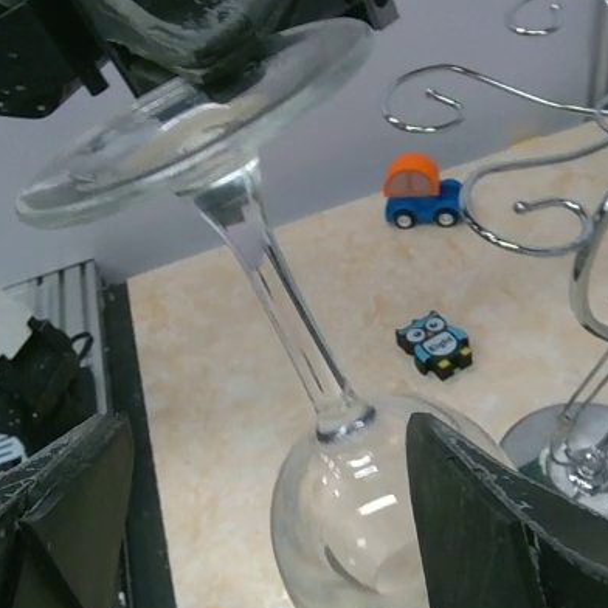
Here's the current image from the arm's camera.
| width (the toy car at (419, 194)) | 9 centimetres |
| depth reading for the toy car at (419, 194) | 78 centimetres |
